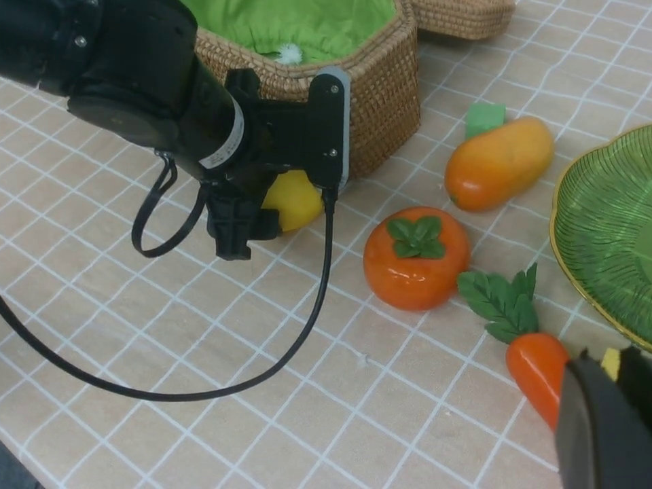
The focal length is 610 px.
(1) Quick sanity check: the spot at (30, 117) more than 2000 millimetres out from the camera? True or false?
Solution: false
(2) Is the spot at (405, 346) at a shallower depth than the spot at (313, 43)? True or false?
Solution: true
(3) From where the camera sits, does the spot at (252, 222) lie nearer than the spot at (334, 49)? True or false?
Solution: true
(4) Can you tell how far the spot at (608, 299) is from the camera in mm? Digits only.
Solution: 464
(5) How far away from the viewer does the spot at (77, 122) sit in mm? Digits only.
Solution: 724
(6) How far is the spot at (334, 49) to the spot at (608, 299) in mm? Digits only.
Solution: 390
